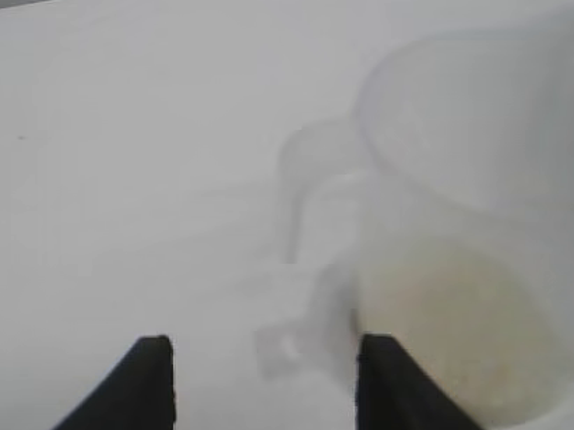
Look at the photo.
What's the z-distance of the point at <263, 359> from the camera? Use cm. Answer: The depth is 20.5 cm.
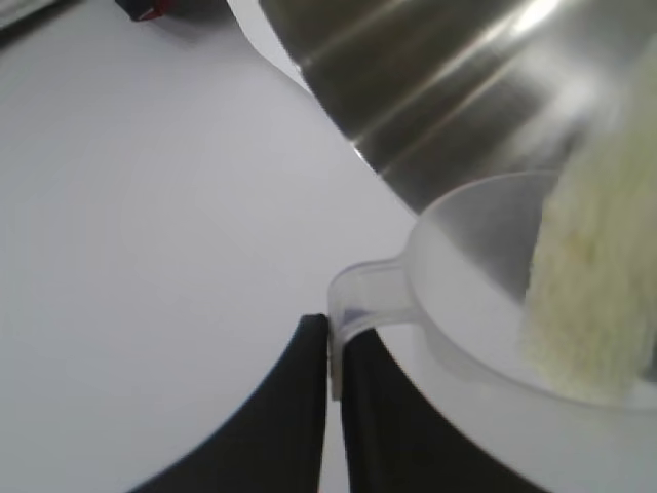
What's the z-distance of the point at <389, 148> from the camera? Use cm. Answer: The depth is 23.5 cm.
